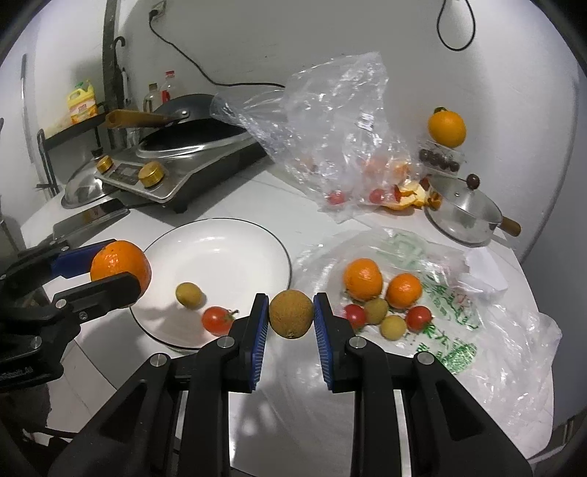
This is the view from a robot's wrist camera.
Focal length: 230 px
(1) The surface at (320, 335) is less than 40 mm from camera, true?
Solution: no
(2) The surface at (207, 290) is less than 110 mm from camera, true?
Solution: no
(3) The surface at (306, 152) is less than 610 mm from camera, true?
Solution: yes
(4) The surface at (396, 373) is less than 45 mm from camera, true?
Solution: no
(5) The surface at (456, 138) is less than 200 mm from camera, true?
Solution: no
(6) The surface at (351, 343) is less than 30 mm from camera, true?
Solution: no
(7) How far is the surface at (207, 290) from the surface at (396, 373)? Give it in millimeters. Reply in plain English.
Solution: The direct distance between the surface at (207, 290) and the surface at (396, 373) works out to 205 mm.
